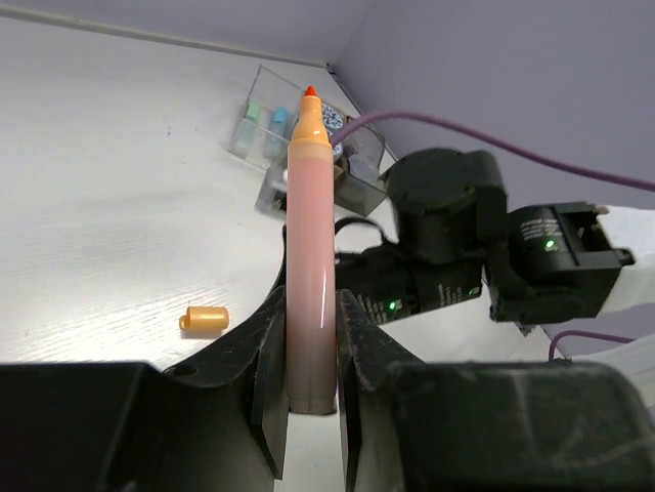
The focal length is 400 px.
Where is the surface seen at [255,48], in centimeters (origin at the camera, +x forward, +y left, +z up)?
(76.9, 14.5, 39.2)

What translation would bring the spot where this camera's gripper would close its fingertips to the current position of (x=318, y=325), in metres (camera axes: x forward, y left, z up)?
(-0.040, -0.003, -0.004)

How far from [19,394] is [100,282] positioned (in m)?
0.38

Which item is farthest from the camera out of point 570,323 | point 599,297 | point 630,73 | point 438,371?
point 570,323

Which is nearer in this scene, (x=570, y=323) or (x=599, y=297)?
(x=599, y=297)

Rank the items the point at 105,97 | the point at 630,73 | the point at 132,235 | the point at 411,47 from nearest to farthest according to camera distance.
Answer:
the point at 132,235 < the point at 105,97 < the point at 630,73 < the point at 411,47

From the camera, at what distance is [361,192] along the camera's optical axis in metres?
0.61

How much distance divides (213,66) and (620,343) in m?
0.82

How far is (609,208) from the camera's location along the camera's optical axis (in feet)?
0.93

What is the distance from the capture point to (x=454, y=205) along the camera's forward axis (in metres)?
0.23

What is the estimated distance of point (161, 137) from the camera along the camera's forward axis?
50.7 centimetres

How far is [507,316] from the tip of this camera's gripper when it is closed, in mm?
182

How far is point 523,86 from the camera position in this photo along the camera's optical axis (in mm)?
684

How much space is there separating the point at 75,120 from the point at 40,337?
26.2 cm

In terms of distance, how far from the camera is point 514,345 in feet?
2.24

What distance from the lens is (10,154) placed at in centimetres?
38.7

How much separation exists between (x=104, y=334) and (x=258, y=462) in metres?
0.33

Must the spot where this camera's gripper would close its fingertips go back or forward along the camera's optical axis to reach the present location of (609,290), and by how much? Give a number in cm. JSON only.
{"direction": "forward", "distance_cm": 11.5}

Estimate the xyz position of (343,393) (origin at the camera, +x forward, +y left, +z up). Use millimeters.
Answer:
(34, -1, -12)

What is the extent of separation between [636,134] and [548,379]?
73.7 centimetres

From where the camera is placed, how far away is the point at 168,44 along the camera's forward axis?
0.63 m

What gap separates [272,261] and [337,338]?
0.41 metres

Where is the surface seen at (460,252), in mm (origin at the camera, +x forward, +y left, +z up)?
(263, -85, -1)

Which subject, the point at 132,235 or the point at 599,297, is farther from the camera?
the point at 132,235

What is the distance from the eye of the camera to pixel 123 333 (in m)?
0.35

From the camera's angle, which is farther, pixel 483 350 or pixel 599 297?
pixel 483 350

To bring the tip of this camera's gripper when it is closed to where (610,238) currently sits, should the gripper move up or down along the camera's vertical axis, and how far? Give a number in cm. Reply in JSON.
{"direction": "up", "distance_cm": 2.5}
